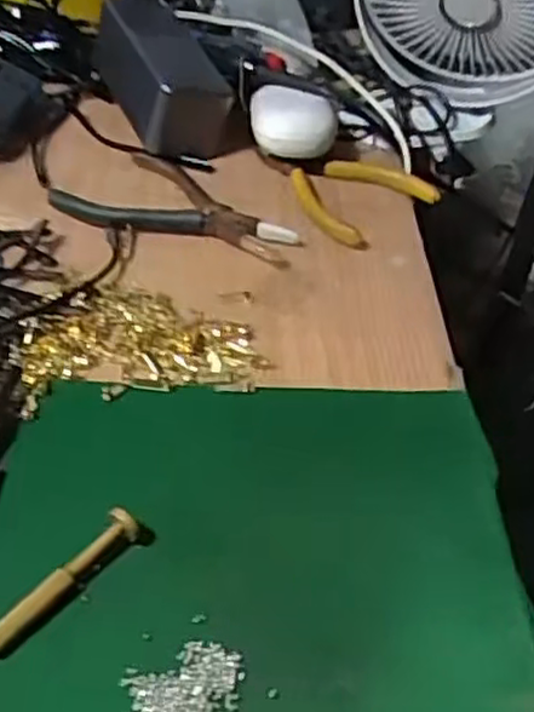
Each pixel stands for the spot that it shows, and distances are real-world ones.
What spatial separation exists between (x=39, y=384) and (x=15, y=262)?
0.106m

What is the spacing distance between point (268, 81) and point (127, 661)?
0.425 metres

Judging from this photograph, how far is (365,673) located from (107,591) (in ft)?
0.340

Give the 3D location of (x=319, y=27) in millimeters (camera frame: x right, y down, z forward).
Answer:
(45, -290, 751)

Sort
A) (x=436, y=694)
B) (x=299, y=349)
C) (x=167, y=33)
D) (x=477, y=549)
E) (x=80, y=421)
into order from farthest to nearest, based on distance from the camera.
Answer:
(x=167, y=33) → (x=299, y=349) → (x=80, y=421) → (x=477, y=549) → (x=436, y=694)

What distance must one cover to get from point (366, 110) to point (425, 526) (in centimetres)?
35.0

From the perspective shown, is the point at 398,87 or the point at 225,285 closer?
the point at 225,285

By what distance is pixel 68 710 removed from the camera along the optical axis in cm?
28.2

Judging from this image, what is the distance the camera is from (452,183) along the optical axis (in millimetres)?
615

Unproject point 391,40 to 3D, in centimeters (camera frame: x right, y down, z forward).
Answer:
(9.0, -23.0, 62.3)

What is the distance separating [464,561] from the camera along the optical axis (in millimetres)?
339

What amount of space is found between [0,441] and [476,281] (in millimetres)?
1326

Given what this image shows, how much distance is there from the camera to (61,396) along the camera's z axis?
39.3cm

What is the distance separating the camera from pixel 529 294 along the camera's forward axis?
1.437 metres

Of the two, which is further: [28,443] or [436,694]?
[28,443]

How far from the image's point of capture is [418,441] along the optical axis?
0.390m

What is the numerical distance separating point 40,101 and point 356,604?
0.440 m

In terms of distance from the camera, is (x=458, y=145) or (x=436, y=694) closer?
(x=436, y=694)

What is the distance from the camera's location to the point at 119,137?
569 mm

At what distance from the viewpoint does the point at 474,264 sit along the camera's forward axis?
1544mm

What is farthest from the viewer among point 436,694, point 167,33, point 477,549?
point 167,33

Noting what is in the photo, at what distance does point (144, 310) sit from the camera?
1.447 feet

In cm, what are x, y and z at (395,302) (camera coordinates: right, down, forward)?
(7.1, -2.9, 46.7)
